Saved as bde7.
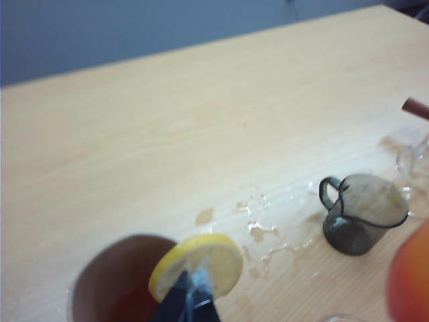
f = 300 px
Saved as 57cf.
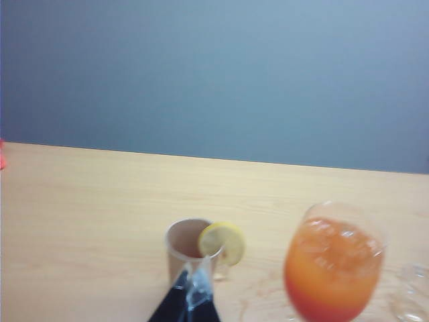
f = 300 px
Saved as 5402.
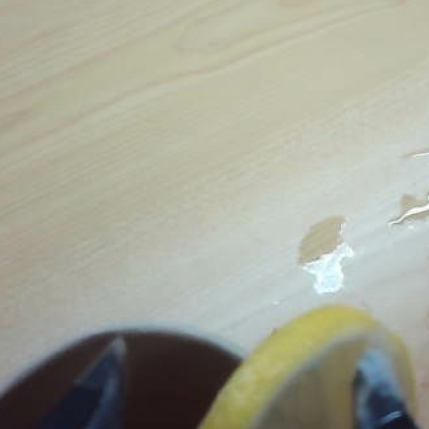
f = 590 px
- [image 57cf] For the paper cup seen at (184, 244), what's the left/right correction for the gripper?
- 4.1 centimetres to the left
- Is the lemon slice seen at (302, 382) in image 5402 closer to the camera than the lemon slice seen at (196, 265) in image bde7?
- yes
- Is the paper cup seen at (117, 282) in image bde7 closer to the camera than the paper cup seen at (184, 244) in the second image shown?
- yes
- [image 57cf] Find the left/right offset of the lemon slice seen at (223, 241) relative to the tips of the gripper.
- 1.1 centimetres to the right
